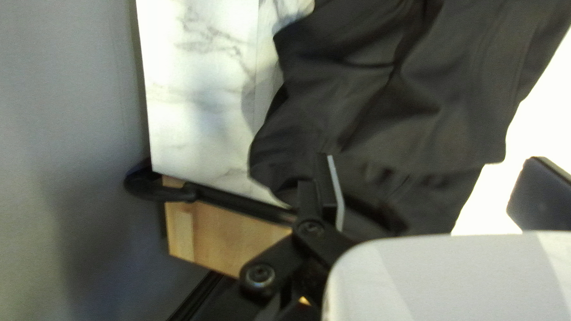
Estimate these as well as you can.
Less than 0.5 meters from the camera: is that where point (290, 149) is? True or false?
true

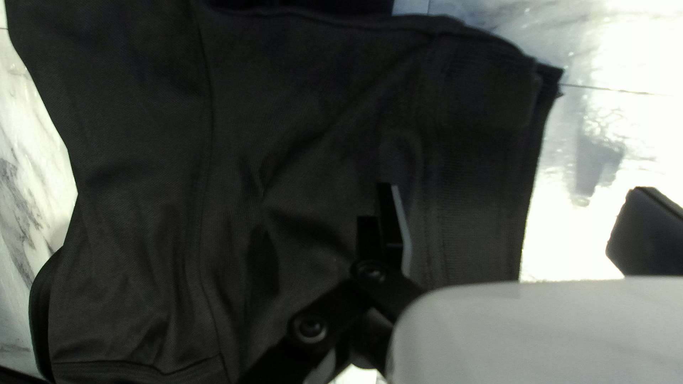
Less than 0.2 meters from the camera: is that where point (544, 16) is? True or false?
true

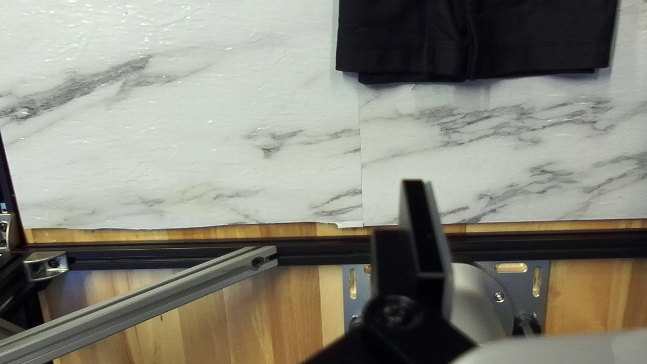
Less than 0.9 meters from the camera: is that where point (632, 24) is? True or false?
true

